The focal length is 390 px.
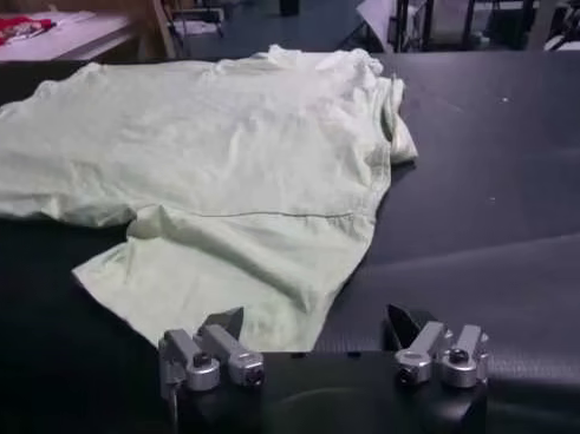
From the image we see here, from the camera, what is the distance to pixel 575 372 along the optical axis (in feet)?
0.667

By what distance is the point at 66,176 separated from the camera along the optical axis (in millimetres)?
384

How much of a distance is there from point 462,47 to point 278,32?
200.0cm

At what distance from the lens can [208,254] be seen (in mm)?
289

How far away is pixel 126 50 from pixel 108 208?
1.174 metres

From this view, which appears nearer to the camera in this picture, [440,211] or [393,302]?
[393,302]

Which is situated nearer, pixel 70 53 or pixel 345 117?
pixel 345 117

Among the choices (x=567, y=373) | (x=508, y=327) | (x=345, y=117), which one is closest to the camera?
(x=567, y=373)

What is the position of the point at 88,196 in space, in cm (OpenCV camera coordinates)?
(-18.0, -1.8, 34.9)

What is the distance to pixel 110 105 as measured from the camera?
53.1cm

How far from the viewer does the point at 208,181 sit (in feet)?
1.185

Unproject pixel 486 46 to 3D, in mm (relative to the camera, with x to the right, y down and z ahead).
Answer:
(1651, -1435, 3234)

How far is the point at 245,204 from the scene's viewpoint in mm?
331

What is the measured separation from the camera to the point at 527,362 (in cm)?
21.0

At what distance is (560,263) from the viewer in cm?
26.3

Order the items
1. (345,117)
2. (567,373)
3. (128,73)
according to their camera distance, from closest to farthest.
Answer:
1. (567,373)
2. (345,117)
3. (128,73)

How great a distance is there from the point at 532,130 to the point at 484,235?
0.192 m

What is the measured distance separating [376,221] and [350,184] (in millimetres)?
44

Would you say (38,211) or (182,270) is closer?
(182,270)

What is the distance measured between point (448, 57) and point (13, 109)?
0.639 meters

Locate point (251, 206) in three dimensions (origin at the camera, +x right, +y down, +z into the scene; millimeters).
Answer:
(-33, -8, 328)

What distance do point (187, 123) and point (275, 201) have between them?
0.657 ft

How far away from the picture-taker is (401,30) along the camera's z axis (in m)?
2.163
